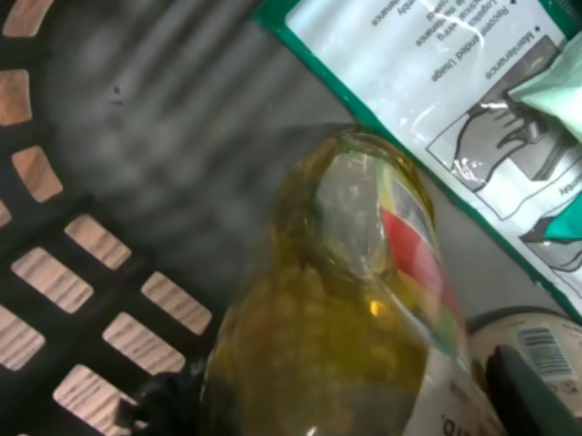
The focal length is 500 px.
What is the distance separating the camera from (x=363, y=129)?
16.7 cm

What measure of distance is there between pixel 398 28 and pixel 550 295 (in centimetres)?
11.3

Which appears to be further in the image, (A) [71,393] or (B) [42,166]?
(B) [42,166]

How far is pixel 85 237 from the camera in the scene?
0.573ft

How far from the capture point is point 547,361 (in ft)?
0.513

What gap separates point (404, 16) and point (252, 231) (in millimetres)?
95

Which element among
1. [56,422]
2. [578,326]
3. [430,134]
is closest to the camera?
[56,422]

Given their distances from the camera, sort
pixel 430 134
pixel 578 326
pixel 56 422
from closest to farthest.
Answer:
pixel 56 422, pixel 430 134, pixel 578 326

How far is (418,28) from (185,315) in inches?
4.86

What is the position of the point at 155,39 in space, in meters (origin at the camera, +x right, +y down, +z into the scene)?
(-0.044, -0.059, 0.171)

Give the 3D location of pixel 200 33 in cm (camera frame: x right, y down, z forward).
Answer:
(-2.9, -6.1, 16.8)

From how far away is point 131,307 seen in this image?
169 millimetres

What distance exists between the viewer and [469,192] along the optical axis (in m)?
0.160

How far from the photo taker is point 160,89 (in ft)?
0.581

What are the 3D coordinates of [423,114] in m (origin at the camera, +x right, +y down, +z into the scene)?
(0.042, -0.033, 0.153)

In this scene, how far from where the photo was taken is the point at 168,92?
17.7 cm

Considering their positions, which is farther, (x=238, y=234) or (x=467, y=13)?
(x=238, y=234)

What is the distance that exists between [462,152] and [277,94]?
0.216 ft

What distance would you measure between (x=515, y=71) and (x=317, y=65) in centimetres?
6.2

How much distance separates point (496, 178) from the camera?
155 mm

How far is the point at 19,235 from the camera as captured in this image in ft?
0.517

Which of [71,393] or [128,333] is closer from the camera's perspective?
[71,393]
